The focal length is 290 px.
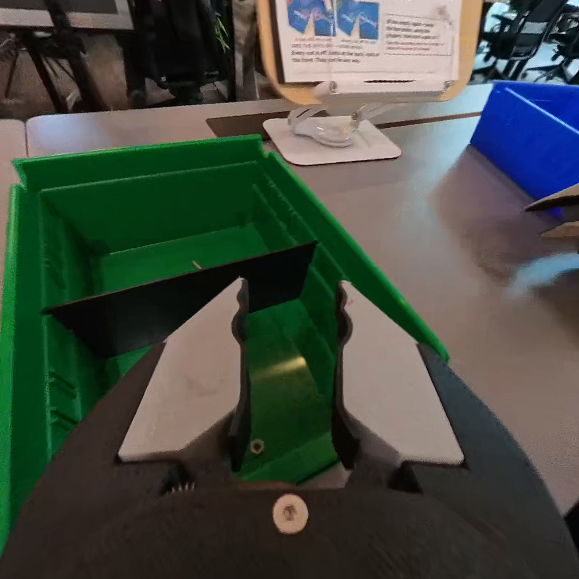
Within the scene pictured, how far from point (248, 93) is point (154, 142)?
2.27m

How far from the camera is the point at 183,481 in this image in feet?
0.21

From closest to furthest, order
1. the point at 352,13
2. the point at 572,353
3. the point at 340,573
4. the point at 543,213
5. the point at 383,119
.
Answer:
the point at 340,573 < the point at 572,353 < the point at 352,13 < the point at 543,213 < the point at 383,119

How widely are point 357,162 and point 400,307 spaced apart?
0.41 metres

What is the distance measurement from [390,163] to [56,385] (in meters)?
0.55

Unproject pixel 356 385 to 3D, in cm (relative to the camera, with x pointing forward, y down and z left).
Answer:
(7.6, 2.6, -1.8)

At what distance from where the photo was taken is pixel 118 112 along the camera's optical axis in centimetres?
54.6

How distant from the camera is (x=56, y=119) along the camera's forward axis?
504 millimetres

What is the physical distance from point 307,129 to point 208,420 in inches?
23.44

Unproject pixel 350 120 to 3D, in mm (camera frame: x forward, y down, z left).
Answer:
(615, -336, -125)

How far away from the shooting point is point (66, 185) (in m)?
0.27

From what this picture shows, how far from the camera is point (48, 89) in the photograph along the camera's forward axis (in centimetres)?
197.4

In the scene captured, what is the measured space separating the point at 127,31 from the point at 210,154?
0.54 meters

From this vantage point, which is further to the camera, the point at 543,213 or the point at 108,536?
the point at 543,213

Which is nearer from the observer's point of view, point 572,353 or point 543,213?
point 572,353

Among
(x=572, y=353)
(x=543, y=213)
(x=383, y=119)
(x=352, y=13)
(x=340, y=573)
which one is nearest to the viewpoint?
(x=340, y=573)

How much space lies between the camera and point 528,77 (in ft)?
12.51

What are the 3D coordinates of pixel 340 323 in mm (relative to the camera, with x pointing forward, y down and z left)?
(108, 13, -19)

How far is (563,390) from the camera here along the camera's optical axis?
0.27 meters

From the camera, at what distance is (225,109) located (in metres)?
0.60

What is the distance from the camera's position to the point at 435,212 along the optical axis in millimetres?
446

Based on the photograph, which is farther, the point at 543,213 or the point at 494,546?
the point at 543,213

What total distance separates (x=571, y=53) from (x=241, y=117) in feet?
16.39
